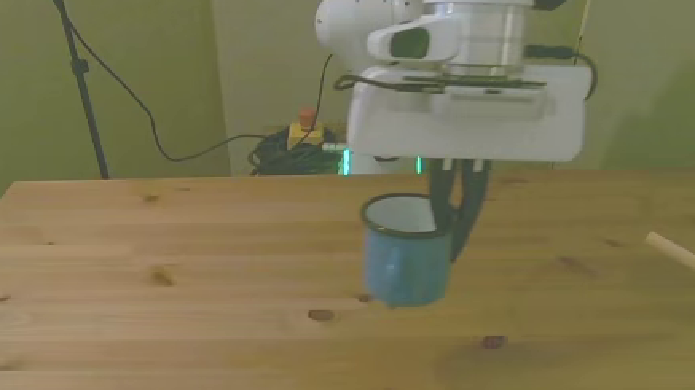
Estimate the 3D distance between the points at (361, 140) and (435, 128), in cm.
6.4
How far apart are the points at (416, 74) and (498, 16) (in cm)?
7.3
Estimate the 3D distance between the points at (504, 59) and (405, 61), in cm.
7.6
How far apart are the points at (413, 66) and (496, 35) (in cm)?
6.6
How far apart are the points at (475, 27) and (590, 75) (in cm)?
12.5
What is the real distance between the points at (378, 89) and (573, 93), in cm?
16.3
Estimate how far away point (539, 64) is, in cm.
53.3
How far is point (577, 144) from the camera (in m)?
0.539
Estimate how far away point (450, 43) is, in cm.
49.4
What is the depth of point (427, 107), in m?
0.531
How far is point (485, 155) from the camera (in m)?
0.543
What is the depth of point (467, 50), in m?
0.493
